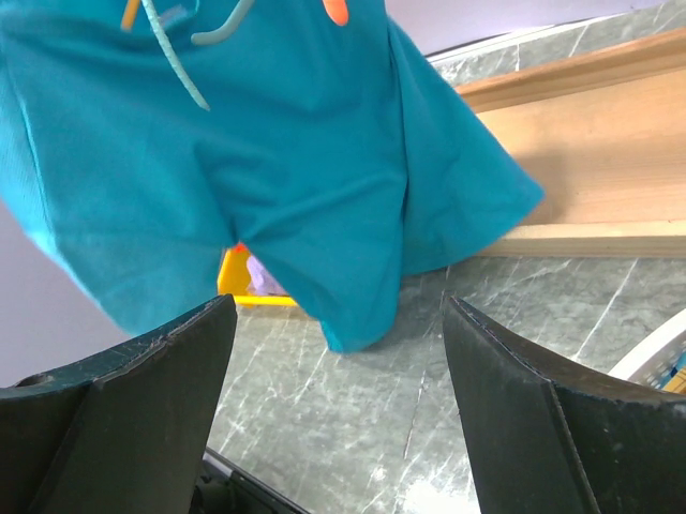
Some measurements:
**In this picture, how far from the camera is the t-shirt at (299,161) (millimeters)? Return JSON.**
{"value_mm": 362}

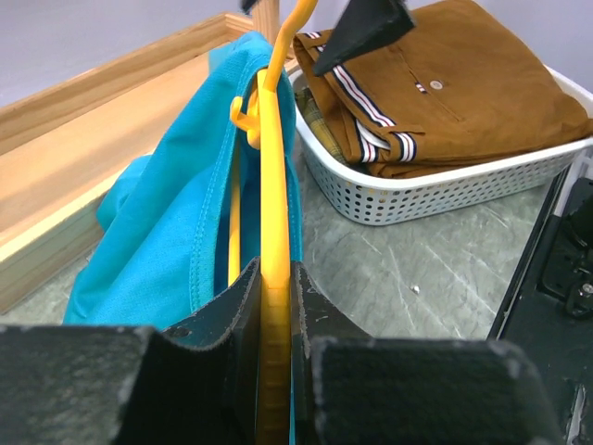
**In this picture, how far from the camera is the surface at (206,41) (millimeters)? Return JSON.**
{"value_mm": 657}

